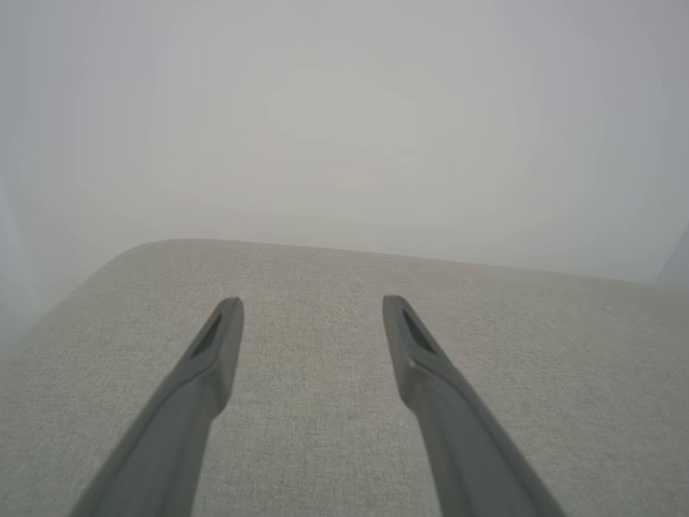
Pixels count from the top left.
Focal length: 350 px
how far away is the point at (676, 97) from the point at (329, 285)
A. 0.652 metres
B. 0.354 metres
A
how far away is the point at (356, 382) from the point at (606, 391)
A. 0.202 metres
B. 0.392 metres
A
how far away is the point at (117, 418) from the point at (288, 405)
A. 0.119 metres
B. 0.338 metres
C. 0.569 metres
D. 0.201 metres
A
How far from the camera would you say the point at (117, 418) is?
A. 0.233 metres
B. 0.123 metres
A
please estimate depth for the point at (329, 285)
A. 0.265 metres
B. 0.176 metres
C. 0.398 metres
C
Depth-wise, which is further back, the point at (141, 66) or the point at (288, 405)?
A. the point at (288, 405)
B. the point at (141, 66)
B
